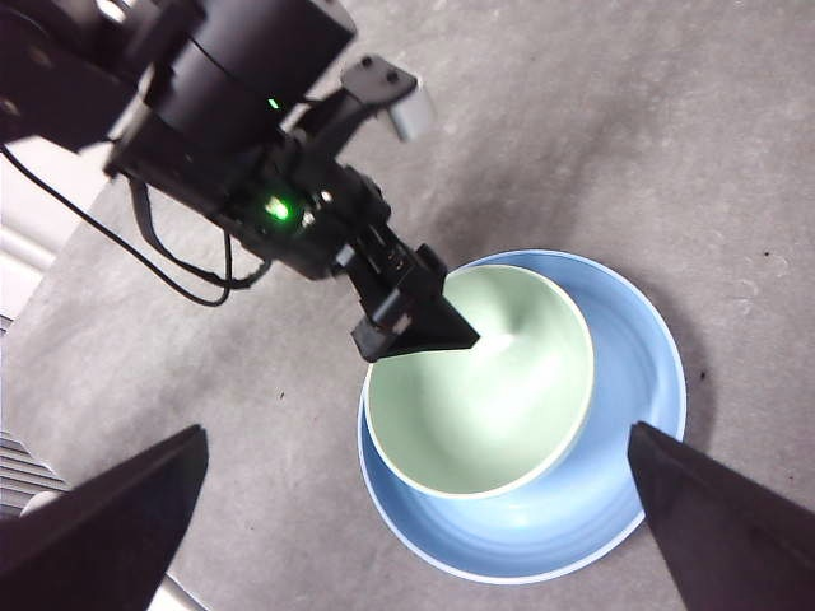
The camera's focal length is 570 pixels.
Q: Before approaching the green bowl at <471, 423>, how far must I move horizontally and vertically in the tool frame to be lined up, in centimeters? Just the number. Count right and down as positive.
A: (3.4, 13.0)
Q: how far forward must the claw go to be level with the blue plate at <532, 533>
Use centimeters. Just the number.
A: 14.5
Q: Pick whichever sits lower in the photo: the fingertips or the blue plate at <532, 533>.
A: the blue plate at <532, 533>
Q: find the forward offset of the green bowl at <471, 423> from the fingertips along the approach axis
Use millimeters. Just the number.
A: 207
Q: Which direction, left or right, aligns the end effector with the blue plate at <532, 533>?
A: right
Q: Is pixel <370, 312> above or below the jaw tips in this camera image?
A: above
